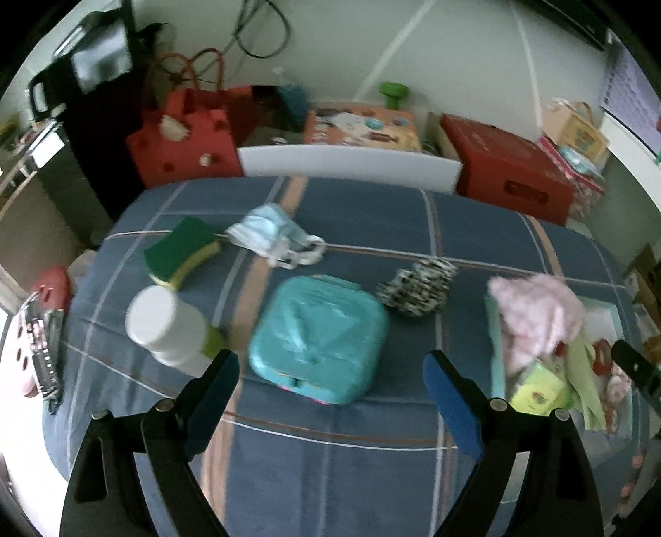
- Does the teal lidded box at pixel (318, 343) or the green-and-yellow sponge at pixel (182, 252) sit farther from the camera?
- the green-and-yellow sponge
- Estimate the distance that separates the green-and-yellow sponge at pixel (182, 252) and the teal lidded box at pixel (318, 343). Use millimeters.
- 216 millimeters
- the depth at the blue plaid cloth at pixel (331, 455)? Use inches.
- 7.2 inches
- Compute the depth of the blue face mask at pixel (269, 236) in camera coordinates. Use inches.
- 11.1 inches
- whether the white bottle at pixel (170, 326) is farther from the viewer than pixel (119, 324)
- nope
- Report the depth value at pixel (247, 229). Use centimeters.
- 28.9 centimeters
